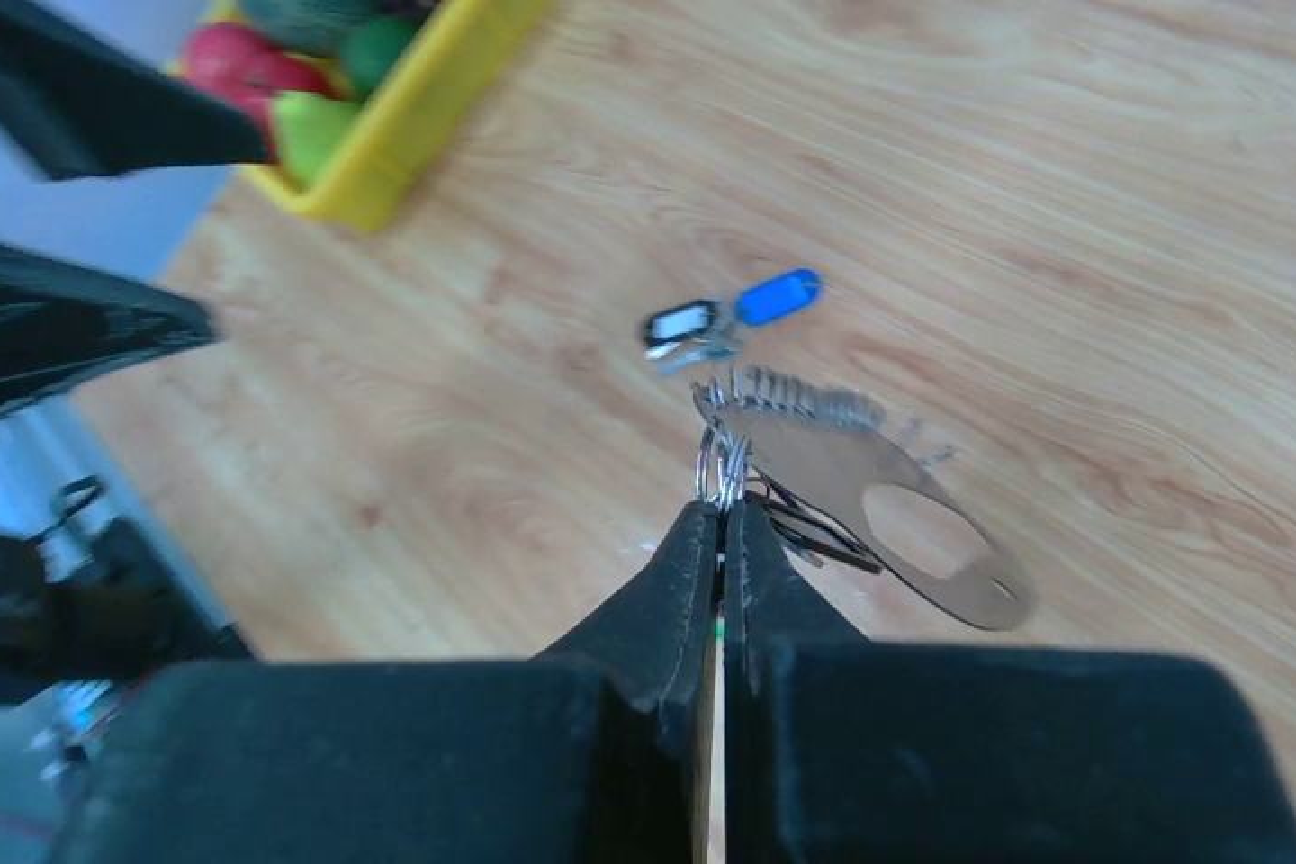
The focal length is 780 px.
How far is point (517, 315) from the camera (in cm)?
49.1
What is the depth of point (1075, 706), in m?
0.033
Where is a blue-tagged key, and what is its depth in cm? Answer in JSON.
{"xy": [783, 296], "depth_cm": 42.1}
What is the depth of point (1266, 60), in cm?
37.0
